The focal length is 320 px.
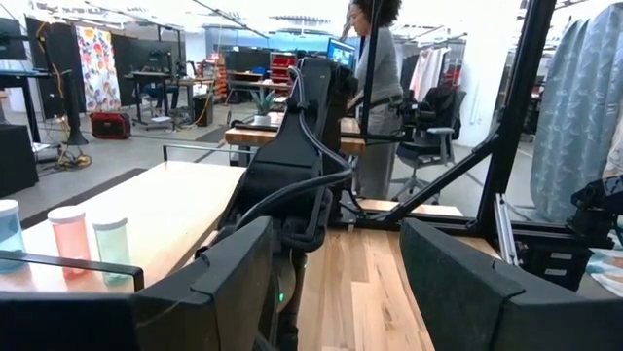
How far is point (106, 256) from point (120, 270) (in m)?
0.04

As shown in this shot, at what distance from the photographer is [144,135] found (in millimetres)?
4591

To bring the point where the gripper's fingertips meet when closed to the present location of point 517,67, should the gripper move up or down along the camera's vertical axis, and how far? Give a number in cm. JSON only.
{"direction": "up", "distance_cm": 23.4}

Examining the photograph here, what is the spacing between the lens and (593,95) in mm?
2259

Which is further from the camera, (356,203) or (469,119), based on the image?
(469,119)

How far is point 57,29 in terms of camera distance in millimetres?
3581

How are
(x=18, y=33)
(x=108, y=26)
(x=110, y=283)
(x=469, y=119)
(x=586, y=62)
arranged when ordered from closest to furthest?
(x=110, y=283), (x=586, y=62), (x=18, y=33), (x=469, y=119), (x=108, y=26)

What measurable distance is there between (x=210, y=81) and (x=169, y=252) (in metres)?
5.13

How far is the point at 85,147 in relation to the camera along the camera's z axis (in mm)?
3929

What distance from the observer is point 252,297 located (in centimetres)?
8.1

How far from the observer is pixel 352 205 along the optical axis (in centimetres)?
77.9

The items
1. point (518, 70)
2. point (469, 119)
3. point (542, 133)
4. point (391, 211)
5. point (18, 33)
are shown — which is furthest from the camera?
point (469, 119)

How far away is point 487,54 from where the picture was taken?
4050 millimetres

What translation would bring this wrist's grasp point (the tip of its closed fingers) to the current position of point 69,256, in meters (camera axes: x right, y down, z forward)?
(-0.220, 0.049, 0.159)

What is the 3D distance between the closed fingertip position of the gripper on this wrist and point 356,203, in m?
0.67

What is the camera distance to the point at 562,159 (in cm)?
243.1

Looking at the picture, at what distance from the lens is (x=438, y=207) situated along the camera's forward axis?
2.774ft

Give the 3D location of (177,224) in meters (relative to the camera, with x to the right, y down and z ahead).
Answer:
(-0.169, 0.058, 0.391)

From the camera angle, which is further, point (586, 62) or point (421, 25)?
point (421, 25)

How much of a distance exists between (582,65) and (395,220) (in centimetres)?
258.2

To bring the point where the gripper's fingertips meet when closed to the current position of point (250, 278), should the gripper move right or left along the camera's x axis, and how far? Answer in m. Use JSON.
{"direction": "left", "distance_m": 0.026}

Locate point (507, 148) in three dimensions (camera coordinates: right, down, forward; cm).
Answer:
(40.5, -6.1, 65.3)

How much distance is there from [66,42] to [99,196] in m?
4.47

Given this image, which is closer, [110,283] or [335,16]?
[110,283]

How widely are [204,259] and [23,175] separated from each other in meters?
3.59

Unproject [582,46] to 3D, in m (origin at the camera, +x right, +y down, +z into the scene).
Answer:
(2.049, -0.999, 2.375)

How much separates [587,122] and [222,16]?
471.9 centimetres
